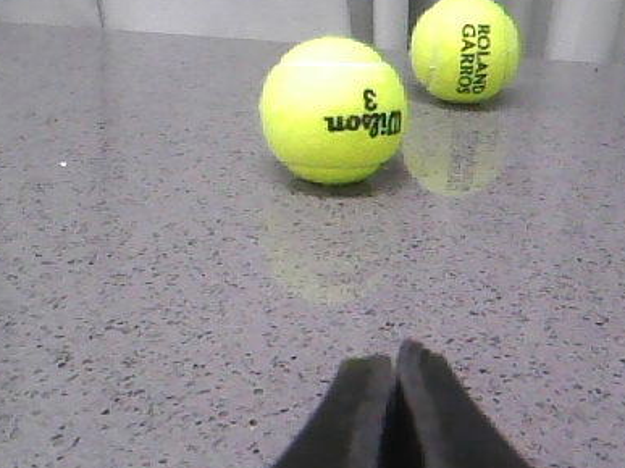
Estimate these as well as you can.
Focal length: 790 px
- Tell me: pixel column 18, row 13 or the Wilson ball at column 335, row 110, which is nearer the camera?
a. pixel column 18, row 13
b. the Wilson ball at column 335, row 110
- b
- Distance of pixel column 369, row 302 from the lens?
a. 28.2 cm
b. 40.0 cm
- a
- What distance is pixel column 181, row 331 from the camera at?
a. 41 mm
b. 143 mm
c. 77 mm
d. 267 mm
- d
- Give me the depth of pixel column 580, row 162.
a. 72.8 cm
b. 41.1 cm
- b
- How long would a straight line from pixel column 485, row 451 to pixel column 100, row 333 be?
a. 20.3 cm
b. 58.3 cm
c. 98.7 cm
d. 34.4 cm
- a
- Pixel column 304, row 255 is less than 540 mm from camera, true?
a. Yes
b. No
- a
